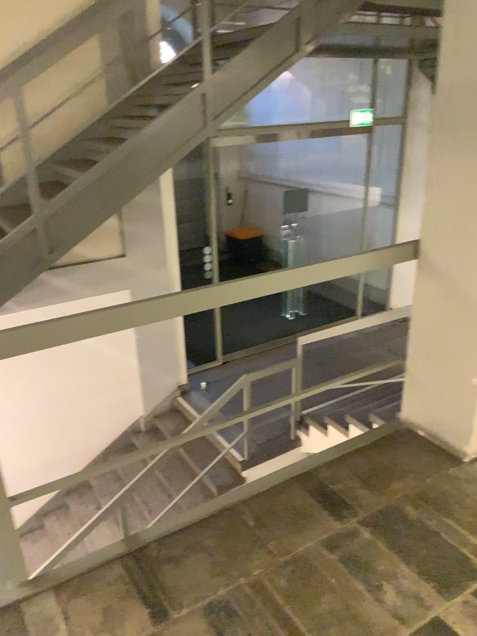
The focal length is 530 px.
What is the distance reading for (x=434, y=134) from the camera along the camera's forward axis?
207 cm

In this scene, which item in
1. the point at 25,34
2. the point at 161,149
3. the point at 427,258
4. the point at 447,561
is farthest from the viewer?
the point at 25,34

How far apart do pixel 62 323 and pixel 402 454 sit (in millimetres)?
1567

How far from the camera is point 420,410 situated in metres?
2.43

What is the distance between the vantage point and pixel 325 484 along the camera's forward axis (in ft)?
7.09

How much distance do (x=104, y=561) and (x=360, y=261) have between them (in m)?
1.45

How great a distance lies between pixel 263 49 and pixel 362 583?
3723mm

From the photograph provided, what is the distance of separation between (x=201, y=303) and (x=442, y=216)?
109 cm

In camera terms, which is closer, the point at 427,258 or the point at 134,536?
the point at 134,536

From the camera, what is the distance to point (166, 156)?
379cm

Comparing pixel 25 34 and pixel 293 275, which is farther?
pixel 25 34

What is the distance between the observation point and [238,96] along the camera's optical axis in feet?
12.9

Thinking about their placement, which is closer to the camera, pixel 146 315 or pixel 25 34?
pixel 146 315

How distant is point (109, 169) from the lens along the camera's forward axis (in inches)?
142

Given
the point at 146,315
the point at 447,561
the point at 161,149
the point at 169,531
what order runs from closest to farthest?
the point at 146,315
the point at 447,561
the point at 169,531
the point at 161,149

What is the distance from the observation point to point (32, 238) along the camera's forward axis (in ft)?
11.5

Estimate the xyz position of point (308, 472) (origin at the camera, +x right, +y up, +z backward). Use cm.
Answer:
(30, -68, -222)

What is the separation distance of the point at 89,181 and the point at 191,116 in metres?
0.88

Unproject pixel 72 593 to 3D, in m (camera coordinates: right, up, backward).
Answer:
(-0.54, -0.92, -1.73)

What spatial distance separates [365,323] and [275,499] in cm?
230

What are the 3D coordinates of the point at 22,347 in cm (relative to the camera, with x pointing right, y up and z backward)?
(-62, -11, -152)

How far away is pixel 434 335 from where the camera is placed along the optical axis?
7.46 feet

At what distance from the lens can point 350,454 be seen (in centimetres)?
233
